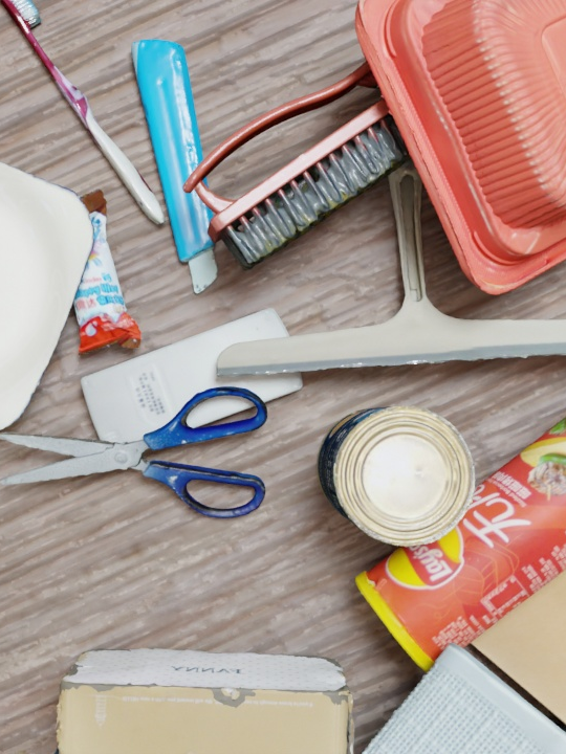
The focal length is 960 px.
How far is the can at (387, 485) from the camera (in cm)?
55.4
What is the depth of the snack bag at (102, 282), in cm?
61.1
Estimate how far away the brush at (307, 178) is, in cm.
55.4
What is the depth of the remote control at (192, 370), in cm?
60.8
